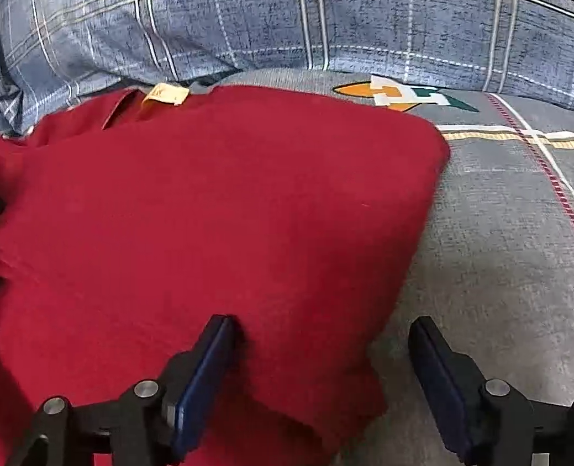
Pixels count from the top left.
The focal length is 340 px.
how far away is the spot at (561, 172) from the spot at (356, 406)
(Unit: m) Roughly 0.171 metres.
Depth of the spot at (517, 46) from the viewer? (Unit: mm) It's roughly 198 millimetres from the lens.
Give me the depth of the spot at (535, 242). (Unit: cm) Its depth is about 12.7 centimetres.
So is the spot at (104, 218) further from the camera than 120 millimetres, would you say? yes
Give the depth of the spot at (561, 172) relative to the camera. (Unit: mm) It's 149 millimetres away.
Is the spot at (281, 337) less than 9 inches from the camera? yes
